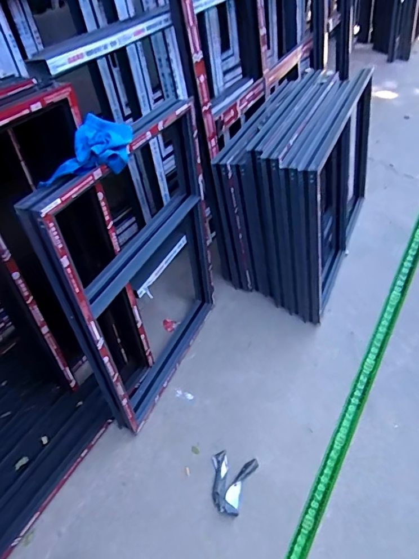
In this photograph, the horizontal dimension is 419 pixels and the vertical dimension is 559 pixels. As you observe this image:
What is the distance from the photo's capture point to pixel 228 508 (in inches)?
50.84

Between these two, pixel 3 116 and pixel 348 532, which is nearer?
pixel 3 116

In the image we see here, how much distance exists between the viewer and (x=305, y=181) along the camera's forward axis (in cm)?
139.5

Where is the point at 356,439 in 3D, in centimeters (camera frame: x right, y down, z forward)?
(55.2, 59.9, 148.5)

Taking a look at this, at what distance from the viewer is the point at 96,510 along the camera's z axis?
125.1 cm

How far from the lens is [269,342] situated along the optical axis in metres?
1.734

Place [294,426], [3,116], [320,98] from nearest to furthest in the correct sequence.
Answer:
1. [3,116]
2. [294,426]
3. [320,98]

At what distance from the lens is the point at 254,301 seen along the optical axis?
1878 millimetres

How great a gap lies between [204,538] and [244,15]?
2.297 m

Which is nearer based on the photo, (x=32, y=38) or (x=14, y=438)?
(x=14, y=438)

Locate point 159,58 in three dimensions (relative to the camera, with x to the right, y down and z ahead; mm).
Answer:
(-197, -872, 1563)

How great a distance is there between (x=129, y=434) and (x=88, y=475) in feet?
0.606

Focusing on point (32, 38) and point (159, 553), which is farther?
point (32, 38)

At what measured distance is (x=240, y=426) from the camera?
148.6 cm

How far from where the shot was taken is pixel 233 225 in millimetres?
1693

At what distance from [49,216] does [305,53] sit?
2.330 metres

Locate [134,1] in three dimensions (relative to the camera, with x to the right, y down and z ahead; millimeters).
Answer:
(-289, -1074, 1534)

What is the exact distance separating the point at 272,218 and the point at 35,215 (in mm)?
1039

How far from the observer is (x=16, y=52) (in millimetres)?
1361

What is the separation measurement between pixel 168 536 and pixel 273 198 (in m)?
1.228

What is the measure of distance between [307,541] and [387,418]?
50.33 inches

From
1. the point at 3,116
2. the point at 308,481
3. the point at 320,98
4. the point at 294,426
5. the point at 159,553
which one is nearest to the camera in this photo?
the point at 3,116

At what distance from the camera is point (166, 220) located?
1.344m
